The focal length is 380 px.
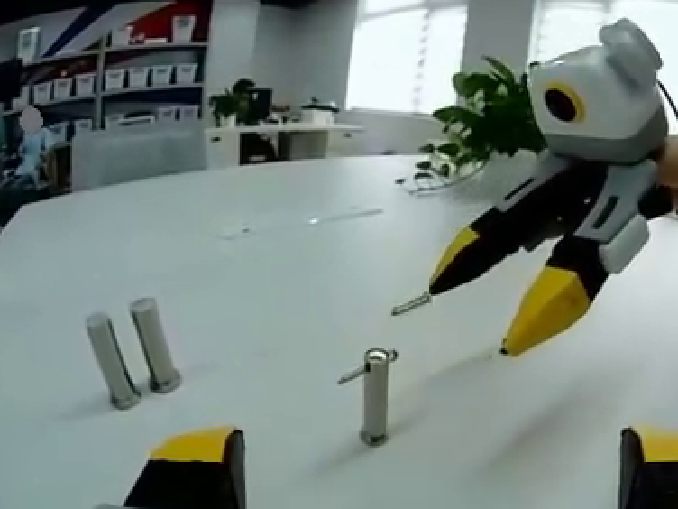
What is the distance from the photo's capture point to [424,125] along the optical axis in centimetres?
327.5

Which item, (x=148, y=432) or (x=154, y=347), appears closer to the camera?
(x=148, y=432)

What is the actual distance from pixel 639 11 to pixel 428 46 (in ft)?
6.49

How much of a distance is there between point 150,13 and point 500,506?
590.8cm

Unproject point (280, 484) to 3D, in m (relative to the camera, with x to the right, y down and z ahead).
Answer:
(-0.039, 0.124, 0.181)

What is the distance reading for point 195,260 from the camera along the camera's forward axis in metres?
0.46

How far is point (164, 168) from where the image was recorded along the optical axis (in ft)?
3.33

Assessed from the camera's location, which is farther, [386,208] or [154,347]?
[386,208]

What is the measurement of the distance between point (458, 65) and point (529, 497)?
3.37 metres

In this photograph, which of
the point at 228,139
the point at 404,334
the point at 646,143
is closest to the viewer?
the point at 646,143

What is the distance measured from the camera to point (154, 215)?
0.64 metres

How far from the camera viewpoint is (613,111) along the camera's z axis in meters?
0.15

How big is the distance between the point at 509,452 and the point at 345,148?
3367 millimetres

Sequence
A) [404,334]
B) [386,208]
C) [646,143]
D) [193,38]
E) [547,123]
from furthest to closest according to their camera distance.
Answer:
[193,38] > [386,208] > [404,334] > [547,123] > [646,143]

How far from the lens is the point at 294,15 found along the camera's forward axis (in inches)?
196.90

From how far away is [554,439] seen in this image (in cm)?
19.6

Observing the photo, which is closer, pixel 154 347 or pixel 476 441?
pixel 476 441

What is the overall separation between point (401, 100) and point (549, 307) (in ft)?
12.34

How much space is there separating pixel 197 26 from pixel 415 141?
11.981ft

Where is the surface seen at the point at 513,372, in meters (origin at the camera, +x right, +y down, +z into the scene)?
(0.133, 0.094, 0.265)

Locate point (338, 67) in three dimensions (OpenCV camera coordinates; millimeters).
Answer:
(-108, -2291, 4324)

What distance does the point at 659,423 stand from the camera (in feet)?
0.61

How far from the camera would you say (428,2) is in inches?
119.52
